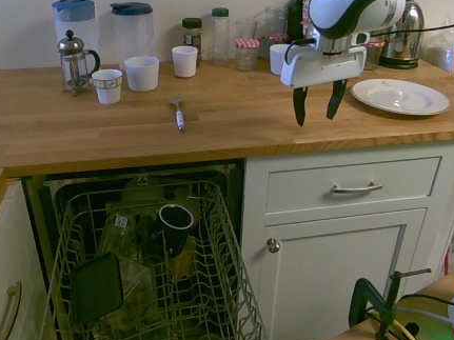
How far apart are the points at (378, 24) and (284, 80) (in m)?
0.203
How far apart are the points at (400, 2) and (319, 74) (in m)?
0.204
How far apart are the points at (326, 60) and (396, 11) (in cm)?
17.2
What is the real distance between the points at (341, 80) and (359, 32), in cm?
20.8
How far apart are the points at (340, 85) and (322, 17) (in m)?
0.263
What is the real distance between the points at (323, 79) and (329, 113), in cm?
11.2
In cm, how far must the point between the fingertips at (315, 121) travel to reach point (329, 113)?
4.2
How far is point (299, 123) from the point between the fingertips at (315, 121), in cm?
4.8
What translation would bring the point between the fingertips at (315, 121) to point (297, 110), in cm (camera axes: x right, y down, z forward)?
-4.8, -2.6, -3.5
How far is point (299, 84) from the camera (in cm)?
85.2
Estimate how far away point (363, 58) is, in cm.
89.5
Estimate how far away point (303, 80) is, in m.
0.852
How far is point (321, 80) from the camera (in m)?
0.873
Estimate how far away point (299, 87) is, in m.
0.866
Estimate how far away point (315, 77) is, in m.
0.863
